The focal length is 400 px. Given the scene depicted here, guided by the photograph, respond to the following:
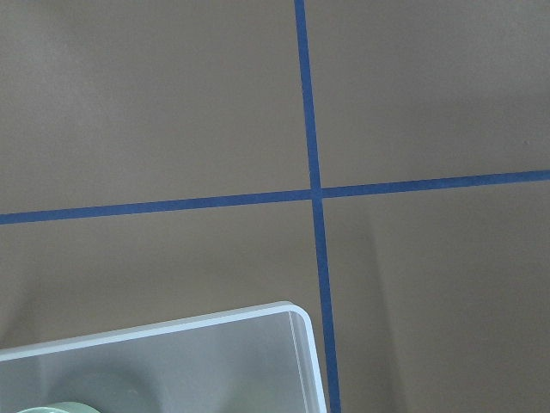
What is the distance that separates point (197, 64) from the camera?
40.3 centimetres

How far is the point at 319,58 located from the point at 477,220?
0.22 meters

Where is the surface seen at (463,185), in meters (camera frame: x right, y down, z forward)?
(0.180, -0.022, 0.383)

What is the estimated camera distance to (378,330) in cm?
37.2

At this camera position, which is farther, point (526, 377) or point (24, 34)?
point (24, 34)

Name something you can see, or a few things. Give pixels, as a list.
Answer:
- bowl (52, 406)

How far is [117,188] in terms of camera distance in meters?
0.39

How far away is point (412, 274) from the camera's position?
0.38 meters

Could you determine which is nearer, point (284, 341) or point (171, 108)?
point (284, 341)

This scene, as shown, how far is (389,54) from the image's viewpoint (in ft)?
1.30

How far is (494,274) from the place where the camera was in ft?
1.23

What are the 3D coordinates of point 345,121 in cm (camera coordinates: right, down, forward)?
(6.9, -8.5, 39.3)

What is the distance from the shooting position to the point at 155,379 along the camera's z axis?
1.224ft

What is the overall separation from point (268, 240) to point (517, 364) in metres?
0.26

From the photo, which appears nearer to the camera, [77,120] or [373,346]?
[373,346]

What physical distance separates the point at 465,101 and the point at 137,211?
0.34m

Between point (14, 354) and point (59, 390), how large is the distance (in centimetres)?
5.7

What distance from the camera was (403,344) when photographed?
0.37m
